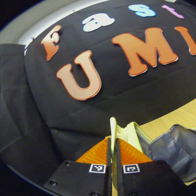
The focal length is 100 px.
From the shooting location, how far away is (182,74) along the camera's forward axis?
14.56 inches

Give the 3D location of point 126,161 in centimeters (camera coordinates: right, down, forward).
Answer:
(2.3, 6.7, 6.5)

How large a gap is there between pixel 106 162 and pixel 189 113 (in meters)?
0.59

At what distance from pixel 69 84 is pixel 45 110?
36.7 cm

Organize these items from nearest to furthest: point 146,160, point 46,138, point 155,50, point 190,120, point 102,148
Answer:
point 146,160 < point 102,148 < point 190,120 < point 155,50 < point 46,138

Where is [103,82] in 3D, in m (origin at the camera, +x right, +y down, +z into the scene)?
(0.029, -0.103, 0.531)

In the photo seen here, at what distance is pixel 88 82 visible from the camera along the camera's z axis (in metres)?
0.55

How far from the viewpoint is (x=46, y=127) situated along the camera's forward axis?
0.63 metres

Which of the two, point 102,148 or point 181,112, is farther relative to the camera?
point 181,112

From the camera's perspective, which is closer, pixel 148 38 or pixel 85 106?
pixel 148 38

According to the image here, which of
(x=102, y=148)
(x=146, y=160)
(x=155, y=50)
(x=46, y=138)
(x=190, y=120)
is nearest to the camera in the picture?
(x=146, y=160)

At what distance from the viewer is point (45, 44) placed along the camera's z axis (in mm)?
563

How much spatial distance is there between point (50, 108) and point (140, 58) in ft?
2.47

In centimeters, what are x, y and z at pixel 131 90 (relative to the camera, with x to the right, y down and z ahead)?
(18.9, -5.1, 50.3)

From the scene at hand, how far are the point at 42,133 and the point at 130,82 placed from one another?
2.352 ft

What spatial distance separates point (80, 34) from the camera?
0.47m

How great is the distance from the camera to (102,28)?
1.399ft

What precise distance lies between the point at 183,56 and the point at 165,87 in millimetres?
260

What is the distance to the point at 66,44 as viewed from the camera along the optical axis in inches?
20.45

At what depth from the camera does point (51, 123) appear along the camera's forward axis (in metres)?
0.70

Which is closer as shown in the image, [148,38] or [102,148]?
[102,148]

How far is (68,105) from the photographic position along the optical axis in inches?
25.21

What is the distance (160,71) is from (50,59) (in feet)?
2.47
